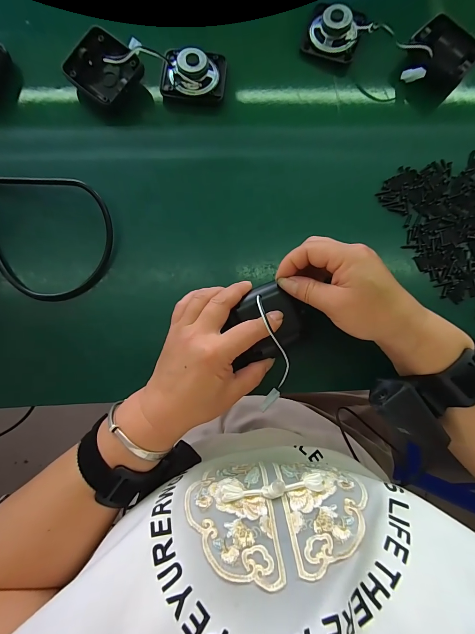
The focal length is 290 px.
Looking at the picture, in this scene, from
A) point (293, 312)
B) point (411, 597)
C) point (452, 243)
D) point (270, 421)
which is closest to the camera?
point (411, 597)

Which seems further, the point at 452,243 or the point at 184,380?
the point at 452,243

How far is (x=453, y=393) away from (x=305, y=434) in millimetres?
194

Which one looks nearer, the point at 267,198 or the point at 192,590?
the point at 192,590

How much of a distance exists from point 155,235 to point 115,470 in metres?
0.217

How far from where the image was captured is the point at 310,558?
0.180 m

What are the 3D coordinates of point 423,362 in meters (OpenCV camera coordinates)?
(0.143, 0.035, 0.223)

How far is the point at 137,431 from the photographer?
0.746ft

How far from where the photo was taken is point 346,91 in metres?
0.349

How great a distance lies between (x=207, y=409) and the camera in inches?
9.06

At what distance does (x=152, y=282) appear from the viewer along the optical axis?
0.968ft

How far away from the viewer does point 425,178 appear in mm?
322

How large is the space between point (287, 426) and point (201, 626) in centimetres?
23.8

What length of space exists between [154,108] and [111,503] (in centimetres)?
41.0

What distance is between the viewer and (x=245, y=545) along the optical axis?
0.187 meters

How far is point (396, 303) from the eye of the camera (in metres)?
0.216

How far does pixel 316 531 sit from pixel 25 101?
51.1 cm

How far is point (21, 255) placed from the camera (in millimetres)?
296

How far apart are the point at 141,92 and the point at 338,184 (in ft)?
0.834

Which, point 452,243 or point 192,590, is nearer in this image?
point 192,590

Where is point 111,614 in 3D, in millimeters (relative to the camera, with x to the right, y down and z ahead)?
(-65, 154, 151)

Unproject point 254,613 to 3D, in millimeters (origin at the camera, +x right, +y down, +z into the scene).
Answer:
(9, 164, 160)

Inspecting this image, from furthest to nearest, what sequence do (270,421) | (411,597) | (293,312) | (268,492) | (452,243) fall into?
(270,421) → (452,243) → (293,312) → (268,492) → (411,597)
